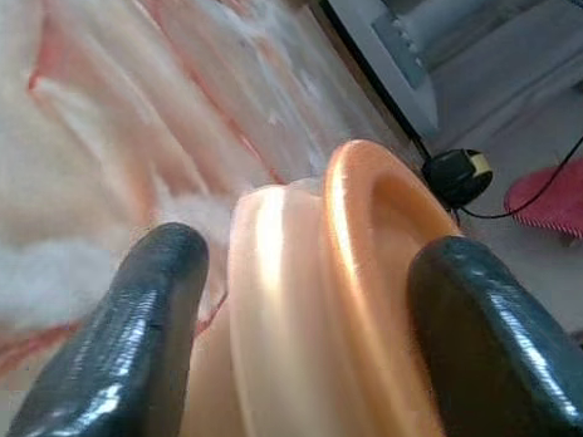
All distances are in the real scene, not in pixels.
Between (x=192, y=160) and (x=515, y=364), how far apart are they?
150 millimetres

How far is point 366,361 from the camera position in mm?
76

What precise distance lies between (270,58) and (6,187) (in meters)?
0.26

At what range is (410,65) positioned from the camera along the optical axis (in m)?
0.71

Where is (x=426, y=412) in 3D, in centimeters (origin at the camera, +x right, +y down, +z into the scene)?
(1.9, 2.8, 7.3)

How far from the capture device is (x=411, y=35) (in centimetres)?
72.4

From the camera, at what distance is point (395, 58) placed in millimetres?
683

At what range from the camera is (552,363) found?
6.5cm

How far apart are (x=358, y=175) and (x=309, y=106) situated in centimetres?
26.5

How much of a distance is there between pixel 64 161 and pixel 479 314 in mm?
115

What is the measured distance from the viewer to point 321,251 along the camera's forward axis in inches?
3.70

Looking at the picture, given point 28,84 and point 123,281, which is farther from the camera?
point 28,84

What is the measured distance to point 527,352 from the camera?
6.7cm

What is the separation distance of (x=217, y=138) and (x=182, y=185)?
48 mm

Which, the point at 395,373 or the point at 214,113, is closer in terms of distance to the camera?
the point at 395,373

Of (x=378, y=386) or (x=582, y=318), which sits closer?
(x=378, y=386)

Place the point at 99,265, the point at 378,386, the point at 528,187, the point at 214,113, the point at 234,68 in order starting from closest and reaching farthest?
the point at 378,386
the point at 99,265
the point at 214,113
the point at 234,68
the point at 528,187

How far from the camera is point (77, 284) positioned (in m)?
0.12

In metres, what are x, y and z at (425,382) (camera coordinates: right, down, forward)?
(0.023, 0.029, 0.089)

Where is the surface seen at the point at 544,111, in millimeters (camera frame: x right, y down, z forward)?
(394, -167, 807)

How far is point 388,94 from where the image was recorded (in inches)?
27.29

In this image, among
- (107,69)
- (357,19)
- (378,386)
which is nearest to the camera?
(378,386)

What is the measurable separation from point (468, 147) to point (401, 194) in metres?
0.76
